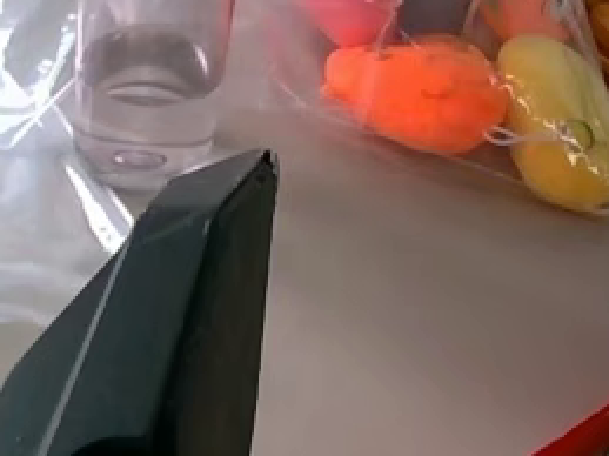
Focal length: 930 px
Could you estimate how far the point at <415, 426> is from the camera?
Answer:
30.5 cm
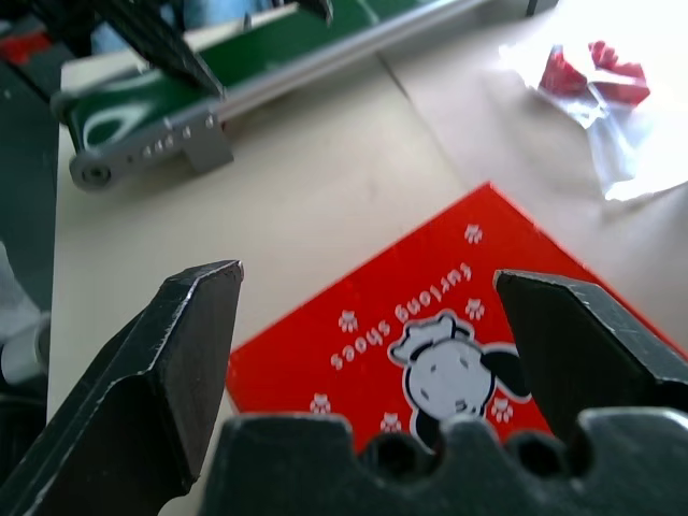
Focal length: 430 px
Could you estimate how far the point at <115, 95> is from the camera?
Answer:
37.6 cm
